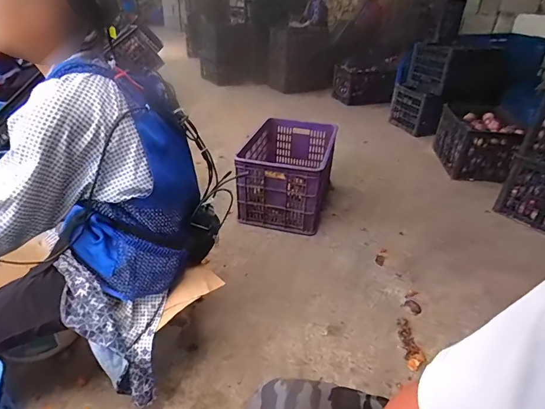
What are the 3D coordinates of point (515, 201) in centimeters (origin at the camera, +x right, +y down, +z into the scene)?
(114.0, -1.2, 168.8)

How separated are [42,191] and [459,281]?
129.6 centimetres

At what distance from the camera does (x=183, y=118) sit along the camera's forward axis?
84.1cm

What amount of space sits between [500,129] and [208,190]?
190.9cm

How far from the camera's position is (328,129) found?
6.073 feet

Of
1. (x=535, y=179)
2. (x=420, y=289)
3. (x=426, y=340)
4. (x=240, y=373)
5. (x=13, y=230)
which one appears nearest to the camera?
(x=13, y=230)

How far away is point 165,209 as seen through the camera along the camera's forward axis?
0.78 metres

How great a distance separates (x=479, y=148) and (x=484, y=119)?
363mm

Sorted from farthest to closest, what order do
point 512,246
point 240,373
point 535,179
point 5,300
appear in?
point 535,179 > point 512,246 > point 240,373 > point 5,300

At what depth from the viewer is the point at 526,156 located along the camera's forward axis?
64.32 inches

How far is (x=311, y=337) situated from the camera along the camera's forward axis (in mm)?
1052

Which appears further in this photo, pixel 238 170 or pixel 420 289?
pixel 238 170

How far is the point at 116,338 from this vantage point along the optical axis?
72.7cm

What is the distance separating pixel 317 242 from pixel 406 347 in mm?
569

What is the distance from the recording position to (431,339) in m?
1.07

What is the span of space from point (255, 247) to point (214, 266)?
183 millimetres

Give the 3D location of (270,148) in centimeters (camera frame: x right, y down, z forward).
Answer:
(-1.5, -31.0, 194.7)

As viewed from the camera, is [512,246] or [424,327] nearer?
[424,327]

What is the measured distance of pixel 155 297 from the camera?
81.1 centimetres

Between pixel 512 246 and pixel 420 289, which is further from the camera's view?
pixel 512 246

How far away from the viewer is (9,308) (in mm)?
722

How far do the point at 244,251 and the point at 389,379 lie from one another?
0.68 m

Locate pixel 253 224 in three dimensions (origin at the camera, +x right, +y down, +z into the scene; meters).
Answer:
(-0.088, 0.090, 1.567)
